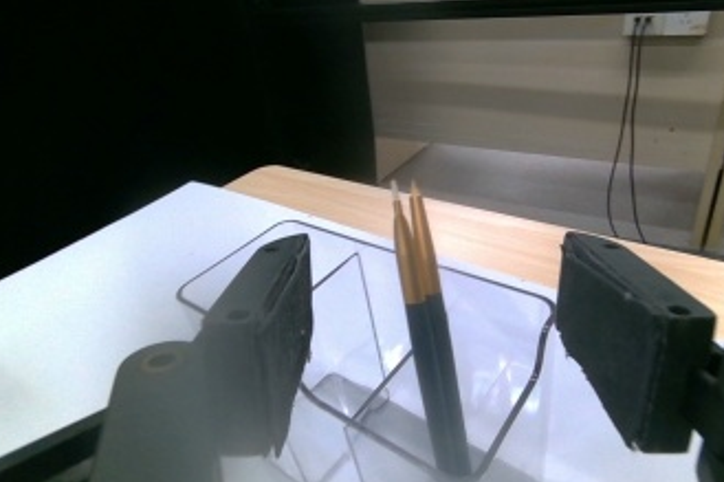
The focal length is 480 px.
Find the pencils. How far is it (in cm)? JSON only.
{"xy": [430, 331], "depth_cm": 16.3}
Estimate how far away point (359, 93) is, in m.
1.312
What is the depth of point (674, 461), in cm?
20.0
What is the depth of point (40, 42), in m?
1.004
